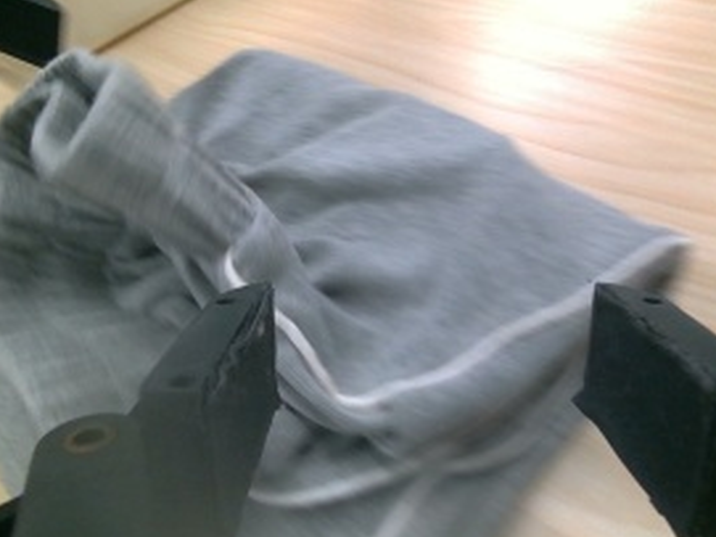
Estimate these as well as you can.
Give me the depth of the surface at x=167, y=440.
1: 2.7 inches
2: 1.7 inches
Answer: 1
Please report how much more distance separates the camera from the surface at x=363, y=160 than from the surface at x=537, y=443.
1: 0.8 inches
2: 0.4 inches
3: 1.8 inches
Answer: 3
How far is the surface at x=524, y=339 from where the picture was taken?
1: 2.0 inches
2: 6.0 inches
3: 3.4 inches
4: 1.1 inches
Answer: 2
